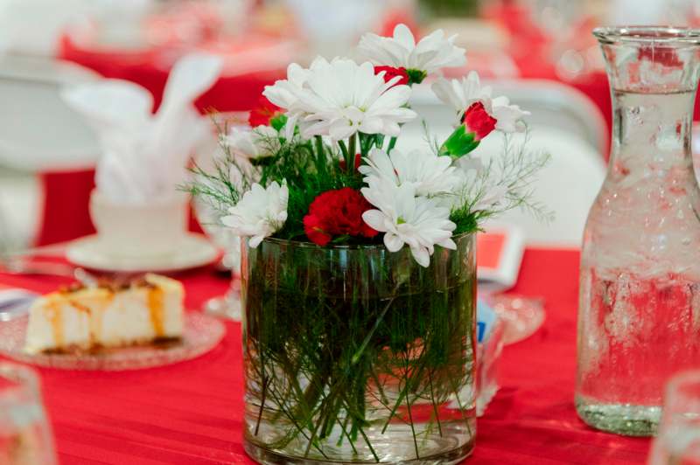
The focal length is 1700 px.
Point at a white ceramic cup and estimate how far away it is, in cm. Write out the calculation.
Pixel: (139, 225)
Opposite edges: (93, 223), (185, 229)
Size in the image = sqrt((185 - 93)^2 + (229 - 223)^2) = 92 px
True size ≈ 8.2 cm
Distance from the camera = focal length * true size / size in the image = 1700 * 8.2 / 92 = 151.5 cm
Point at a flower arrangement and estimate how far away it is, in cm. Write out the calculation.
Pixel: (361, 156)
Opposite edges: (196, 171), (545, 156)
Size in the image = sqrt((545 - 196)^2 + (171 - 156)^2) = 349 px
True size ≈ 21.3 cm
Distance from the camera = focal length * true size / size in the image = 1700 * 21.3 / 349 = 103.8 cm
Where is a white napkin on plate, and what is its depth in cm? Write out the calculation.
Pixel: (144, 133)
Opposite edges: (102, 194), (200, 54)
Size in the image = sqrt((200 - 102)^2 + (194 - 54)^2) = 171 px
True size ≈ 15.1 cm
Distance from the camera = focal length * true size / size in the image = 1700 * 15.1 / 171 = 150.1 cm
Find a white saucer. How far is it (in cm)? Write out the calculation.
Pixel: (151, 263)
Opposite edges: (66, 256), (218, 256)
Size in the image = 218 - 66 = 152 px
True size ≈ 13.3 cm
Distance from the camera = focal length * true size / size in the image = 1700 * 13.3 / 152 = 148.8 cm
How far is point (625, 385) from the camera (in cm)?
110.7
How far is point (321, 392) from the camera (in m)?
1.03
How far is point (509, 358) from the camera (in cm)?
124.6
